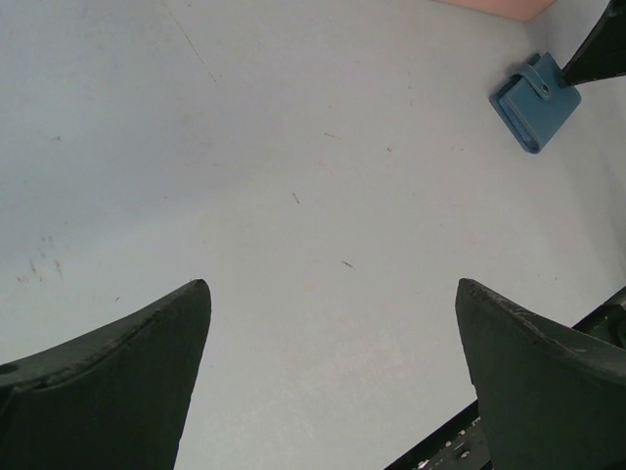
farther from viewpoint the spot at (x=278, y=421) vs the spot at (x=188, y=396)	the spot at (x=278, y=421)
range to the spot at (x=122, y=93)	317 mm
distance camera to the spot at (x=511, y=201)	431 mm
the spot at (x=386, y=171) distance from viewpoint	385 mm
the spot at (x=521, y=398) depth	93 mm
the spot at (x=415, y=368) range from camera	368 mm
